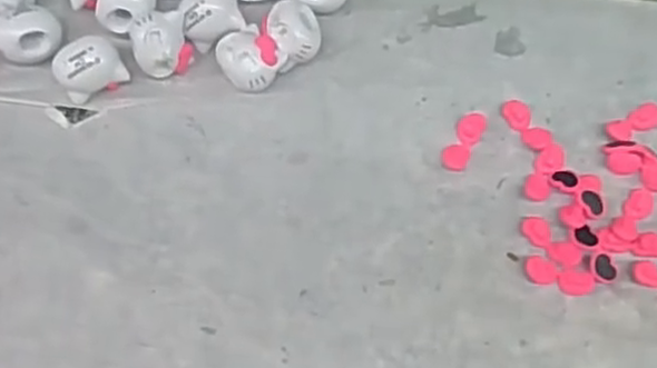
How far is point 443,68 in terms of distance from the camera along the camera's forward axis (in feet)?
1.023

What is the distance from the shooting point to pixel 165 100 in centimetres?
31.3

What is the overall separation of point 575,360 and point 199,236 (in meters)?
0.143

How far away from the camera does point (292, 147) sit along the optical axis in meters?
0.302

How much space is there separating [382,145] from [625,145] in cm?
9.2

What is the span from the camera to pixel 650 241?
285 millimetres

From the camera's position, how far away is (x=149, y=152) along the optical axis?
30.6 centimetres

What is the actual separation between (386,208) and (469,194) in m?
0.032

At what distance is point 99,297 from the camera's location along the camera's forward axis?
0.286 metres

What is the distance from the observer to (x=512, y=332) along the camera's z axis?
28.1 centimetres

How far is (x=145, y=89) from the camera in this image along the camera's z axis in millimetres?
315

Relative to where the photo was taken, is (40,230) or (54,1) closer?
(40,230)

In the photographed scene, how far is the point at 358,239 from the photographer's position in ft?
0.964

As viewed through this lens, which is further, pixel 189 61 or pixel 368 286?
pixel 189 61

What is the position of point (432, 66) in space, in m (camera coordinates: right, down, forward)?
(0.041, -0.047, 0.312)

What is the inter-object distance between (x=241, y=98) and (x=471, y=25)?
3.87 inches

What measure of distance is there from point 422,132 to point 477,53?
1.60 inches

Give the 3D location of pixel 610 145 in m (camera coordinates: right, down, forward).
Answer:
(0.108, -0.015, 0.301)

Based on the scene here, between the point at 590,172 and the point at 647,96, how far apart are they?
42 mm

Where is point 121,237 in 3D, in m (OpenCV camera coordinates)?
(-0.078, 0.020, 0.295)

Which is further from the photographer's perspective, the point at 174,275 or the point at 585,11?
the point at 585,11
